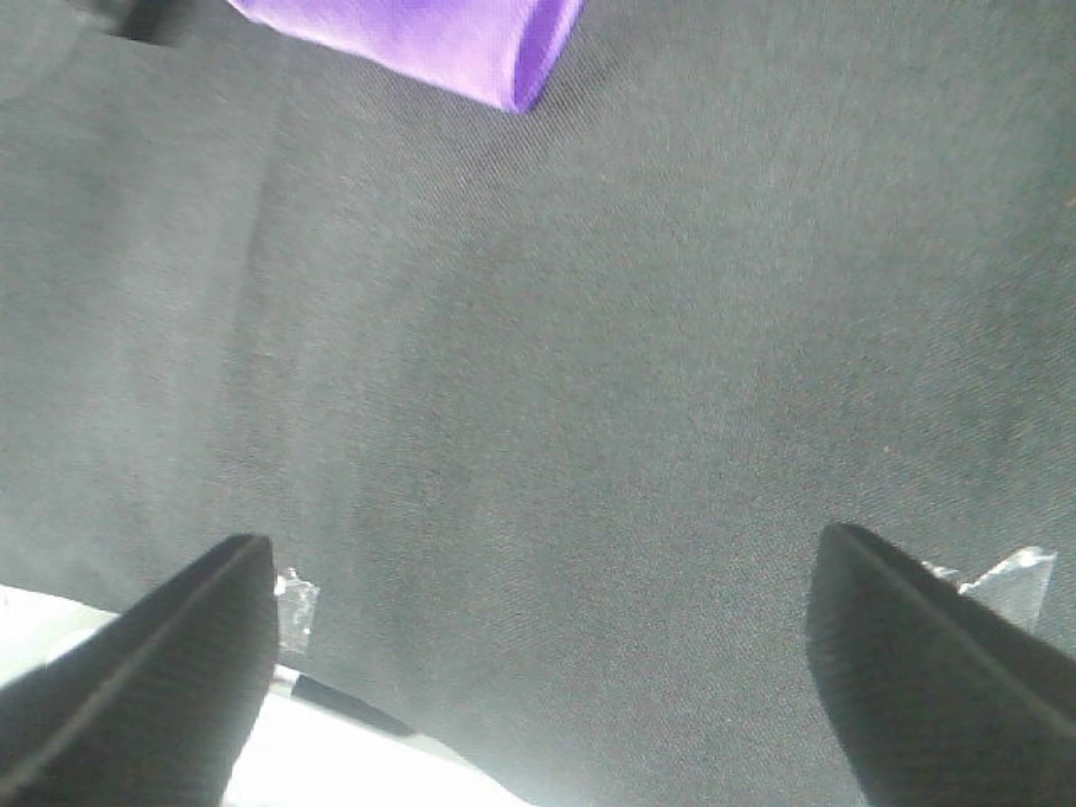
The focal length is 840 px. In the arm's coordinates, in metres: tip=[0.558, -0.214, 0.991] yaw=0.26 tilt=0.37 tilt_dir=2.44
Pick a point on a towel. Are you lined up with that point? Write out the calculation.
Towel: pixel (439, 37)
Spot straight below the gripper: (646, 413)
Error right in the picture ≈ -0.082 m
Error up in the picture ≈ 0.150 m
Picture right, in the arm's axes = (cos(yaw), sin(yaw)) = (cos(0.26), sin(0.26)) = (0.966, 0.257)
Picture up, in the arm's axes = (-sin(yaw), cos(yaw)) = (-0.257, 0.966)
Move = error right * picture right + error up * picture up = -0.082 * (0.966, 0.257) + 0.150 * (-0.257, 0.966) = (-0.118, 0.124) m
Target = tip + move = (0.558, -0.214) + (-0.118, 0.124) = (0.440, -0.090) m
Length of the move = sqrt((-0.118)^2 + 0.124^2) = 0.171 m
Lined up (within 0.02 m)? 0.171 >= 0.02, so no
